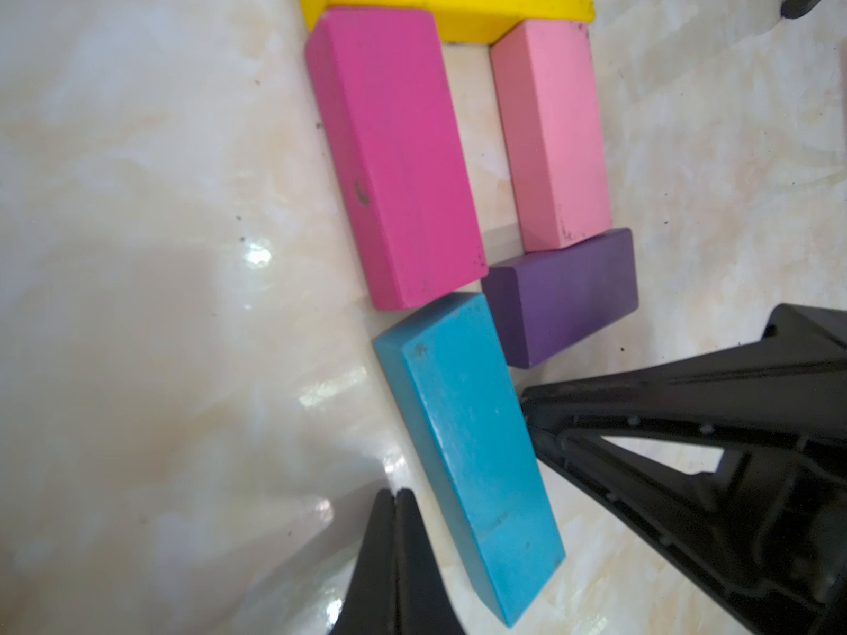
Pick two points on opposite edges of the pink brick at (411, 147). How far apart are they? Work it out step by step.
Real size ≈ 3.0 cm
Endpoints: (335, 167), (458, 136)
Size in the image = √((458 - 335)² + (167 - 136)²) = 127 px
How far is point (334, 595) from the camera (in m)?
0.091
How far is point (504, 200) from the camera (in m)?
0.114
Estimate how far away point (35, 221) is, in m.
0.060
